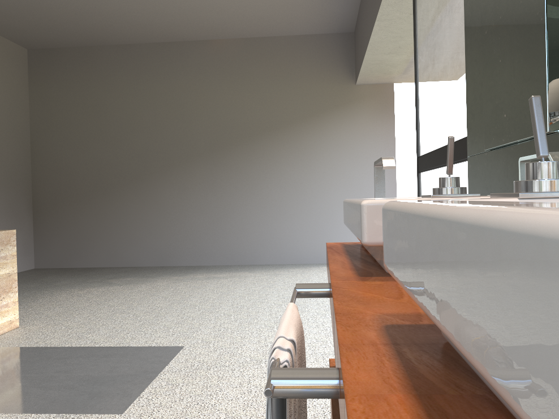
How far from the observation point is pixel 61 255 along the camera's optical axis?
687cm

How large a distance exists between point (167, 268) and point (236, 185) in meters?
1.40

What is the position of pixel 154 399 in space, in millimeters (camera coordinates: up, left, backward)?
(-831, 548, -2204)

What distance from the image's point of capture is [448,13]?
6285 mm

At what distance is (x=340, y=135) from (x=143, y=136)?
8.62ft

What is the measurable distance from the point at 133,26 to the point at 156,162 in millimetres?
1723

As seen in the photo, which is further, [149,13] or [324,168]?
[324,168]

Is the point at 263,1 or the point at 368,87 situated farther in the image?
the point at 368,87

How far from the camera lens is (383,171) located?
1838mm

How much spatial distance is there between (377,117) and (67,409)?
5.27 meters

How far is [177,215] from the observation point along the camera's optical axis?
22.1ft

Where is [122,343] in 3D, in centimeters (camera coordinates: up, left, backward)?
(-82, 97, -310)

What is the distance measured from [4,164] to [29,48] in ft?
5.59

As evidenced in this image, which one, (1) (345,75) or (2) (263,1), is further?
(1) (345,75)

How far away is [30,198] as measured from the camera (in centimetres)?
684

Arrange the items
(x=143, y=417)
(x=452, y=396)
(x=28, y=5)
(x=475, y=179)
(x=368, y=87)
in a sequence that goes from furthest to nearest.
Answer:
(x=368, y=87) > (x=28, y=5) > (x=143, y=417) > (x=475, y=179) > (x=452, y=396)

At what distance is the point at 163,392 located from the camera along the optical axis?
7.50 feet

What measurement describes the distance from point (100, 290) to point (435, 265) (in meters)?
5.11

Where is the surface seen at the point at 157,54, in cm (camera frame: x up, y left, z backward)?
(207, 164, -670)

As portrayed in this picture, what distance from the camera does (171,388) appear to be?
7.65 feet

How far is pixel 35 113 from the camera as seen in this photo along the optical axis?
685 centimetres

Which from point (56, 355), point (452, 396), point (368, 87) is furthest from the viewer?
point (368, 87)

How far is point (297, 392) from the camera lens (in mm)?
519
